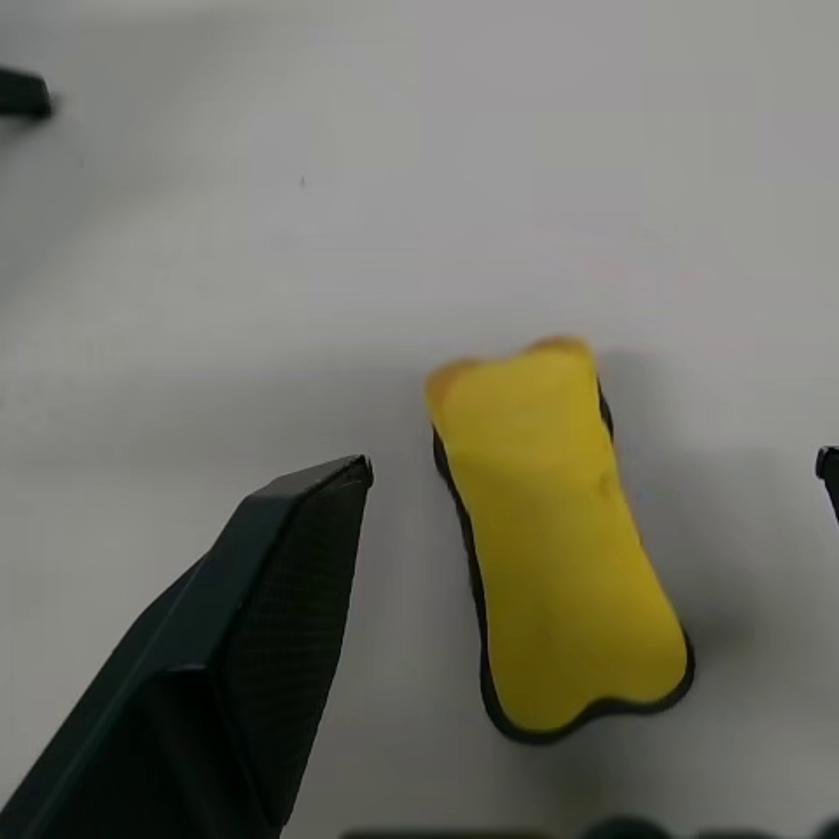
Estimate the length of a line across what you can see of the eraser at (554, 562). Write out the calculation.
Actual span ≈ 6.4 cm
Edge pixels: (494, 358), (600, 715)
Apparent span = √((600 - 494)² + (715 - 358)²) = 372 px
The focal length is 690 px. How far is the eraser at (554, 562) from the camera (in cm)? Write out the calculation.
Depth = focal length × actual span / apparent span = 690 × 6.4 / 372 = 11.9 cm
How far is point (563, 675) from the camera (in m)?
0.108
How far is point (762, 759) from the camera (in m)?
0.109
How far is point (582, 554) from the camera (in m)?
0.113
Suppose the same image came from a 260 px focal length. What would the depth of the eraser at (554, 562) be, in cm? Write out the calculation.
Depth = focal length × actual span / apparent span = 260 × 6.4 / 372 = 4.5 cm
